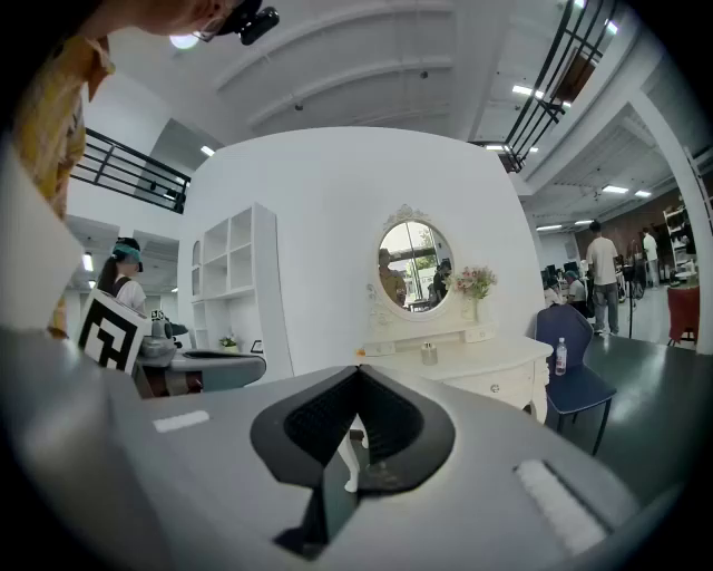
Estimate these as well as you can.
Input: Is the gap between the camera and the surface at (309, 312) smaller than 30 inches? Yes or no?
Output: No
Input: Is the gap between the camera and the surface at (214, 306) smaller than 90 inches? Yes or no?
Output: Yes
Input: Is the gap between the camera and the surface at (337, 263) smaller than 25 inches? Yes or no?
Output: No
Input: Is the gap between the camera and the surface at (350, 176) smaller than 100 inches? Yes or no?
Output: Yes
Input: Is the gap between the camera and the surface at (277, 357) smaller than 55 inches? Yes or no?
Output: Yes
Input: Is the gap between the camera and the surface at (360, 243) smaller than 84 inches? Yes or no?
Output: Yes
